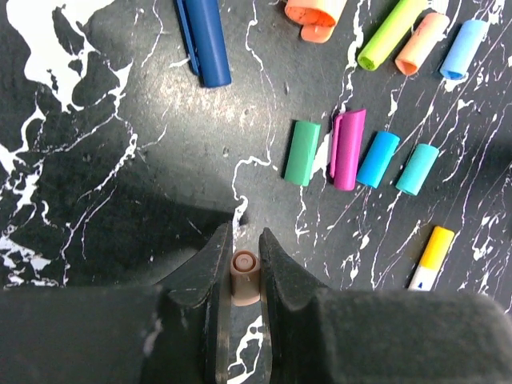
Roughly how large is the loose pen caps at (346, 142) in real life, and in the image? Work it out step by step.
Physical size ≈ 4.0 cm
Edge pixels: (339, 188), (351, 111)
Apparent size = sqrt((351 - 339)^2 + (188 - 111)^2) = 78 px
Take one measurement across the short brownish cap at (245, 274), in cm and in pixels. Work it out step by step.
Physical size ≈ 2.3 cm
Edge pixels: (245, 250), (245, 306)
Apparent size = 306 - 250 = 56 px
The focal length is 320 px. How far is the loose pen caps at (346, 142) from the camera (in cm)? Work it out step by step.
Distance = focal length * physical size / apparent size = 320 * 4.0 / 78 = 16.4 cm
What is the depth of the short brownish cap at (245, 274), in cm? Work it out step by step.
Distance = focal length * physical size / apparent size = 320 * 2.3 / 56 = 13.1 cm
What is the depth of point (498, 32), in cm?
19.1
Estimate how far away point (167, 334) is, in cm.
4.4
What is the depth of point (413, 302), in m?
0.03
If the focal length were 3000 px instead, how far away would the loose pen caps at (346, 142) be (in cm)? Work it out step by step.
Distance = focal length * physical size / apparent size = 3000 * 4.0 / 78 = 153.8 cm
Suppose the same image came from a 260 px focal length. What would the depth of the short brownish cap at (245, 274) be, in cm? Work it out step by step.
Distance = focal length * physical size / apparent size = 260 * 2.3 / 56 = 10.7 cm
